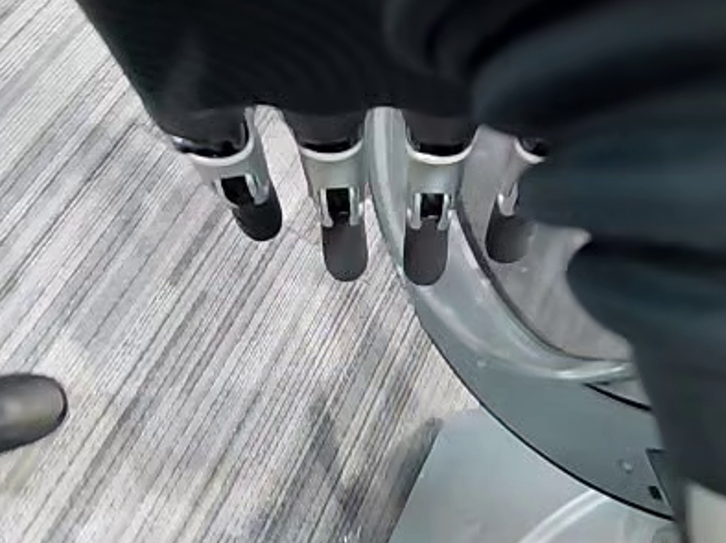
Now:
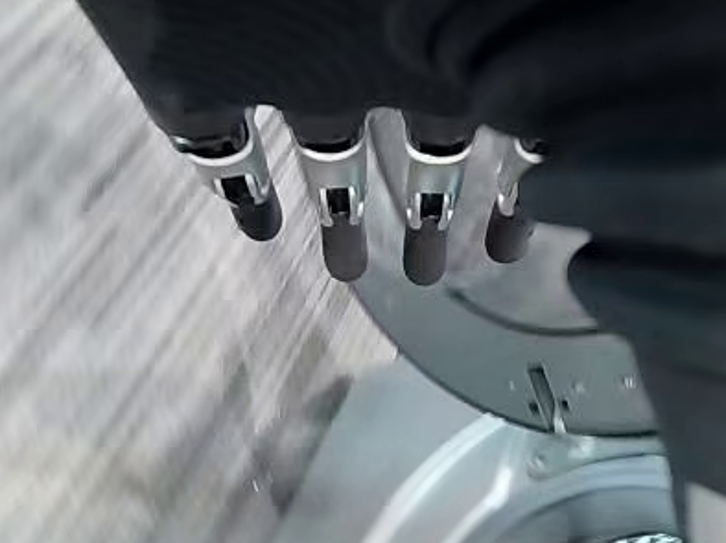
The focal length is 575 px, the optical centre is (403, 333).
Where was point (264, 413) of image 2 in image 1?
[351, 463]
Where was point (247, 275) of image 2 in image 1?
[330, 324]
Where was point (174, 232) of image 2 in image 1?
[258, 289]
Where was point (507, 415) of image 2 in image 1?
[616, 493]
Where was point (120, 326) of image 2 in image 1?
[211, 386]
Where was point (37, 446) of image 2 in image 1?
[139, 509]
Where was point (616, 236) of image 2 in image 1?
on the gripper
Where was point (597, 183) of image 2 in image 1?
on the gripper
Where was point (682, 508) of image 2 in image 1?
on the gripper
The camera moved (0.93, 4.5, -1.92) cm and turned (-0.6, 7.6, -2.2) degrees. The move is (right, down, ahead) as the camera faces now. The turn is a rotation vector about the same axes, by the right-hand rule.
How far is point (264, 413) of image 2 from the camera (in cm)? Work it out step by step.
Same point in image 1: (351, 463)
Lens distortion: small
Corrected for the turn = (351, 463) rotated by (0.6, -7.6, 2.2) degrees = (268, 456)
Parallax in y = 456 - 413 = 43 px
Pixels from centre = 456 - 333 = 123 px
Depth = (focal length * move down - pixels from centre * move ahead) / parallax = (575 * 4.5 - 123 * (-1.92)) / 43 = (2587.5 - (-236.16)) / 43 = 2823.66 / 43 = 65.7 cm
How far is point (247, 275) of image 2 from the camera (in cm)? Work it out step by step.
Same point in image 1: (330, 324)
Lens distortion: small
Corrected for the turn = (330, 324) rotated by (0.6, -7.6, 2.2) degrees = (251, 313)
Parallax in y = 313 - 275 = 38 px
Pixels from centre = 313 - 333 = -20 px
Depth = (focal length * move down - pixels from centre * move ahead) / parallax = (575 * 4.5 - (-20) * (-1.92)) / 38 = (2587.5 - 38.4) / 38 = 2549.1 / 38 = 67.1 cm
